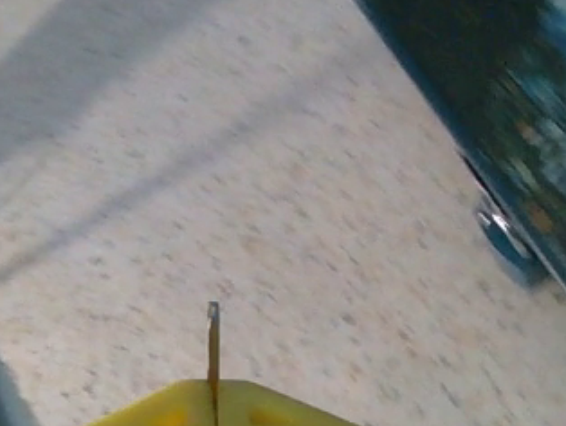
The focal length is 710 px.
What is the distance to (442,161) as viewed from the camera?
0.877 feet

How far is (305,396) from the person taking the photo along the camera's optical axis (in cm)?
26.3

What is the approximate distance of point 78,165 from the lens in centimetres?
35.6

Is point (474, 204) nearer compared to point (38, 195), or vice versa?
point (474, 204)

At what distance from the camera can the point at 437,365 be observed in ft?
0.81

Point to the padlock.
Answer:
(507,239)

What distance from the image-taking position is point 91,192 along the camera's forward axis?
34.5 cm

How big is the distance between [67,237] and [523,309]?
0.21 metres

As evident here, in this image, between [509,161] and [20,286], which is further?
[20,286]

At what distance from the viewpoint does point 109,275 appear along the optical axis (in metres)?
0.32

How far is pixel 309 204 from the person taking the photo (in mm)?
287

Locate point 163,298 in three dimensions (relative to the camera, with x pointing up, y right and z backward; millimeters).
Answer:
(-37, -52, -305)

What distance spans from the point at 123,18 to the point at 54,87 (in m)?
0.06

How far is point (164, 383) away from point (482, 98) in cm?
17.5

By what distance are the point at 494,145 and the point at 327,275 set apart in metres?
0.11

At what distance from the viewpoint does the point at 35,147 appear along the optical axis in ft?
1.23

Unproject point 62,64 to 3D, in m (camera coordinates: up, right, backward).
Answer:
(0.085, -0.127, -0.389)

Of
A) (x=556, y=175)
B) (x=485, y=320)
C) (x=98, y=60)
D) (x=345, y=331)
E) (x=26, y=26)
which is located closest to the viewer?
(x=556, y=175)
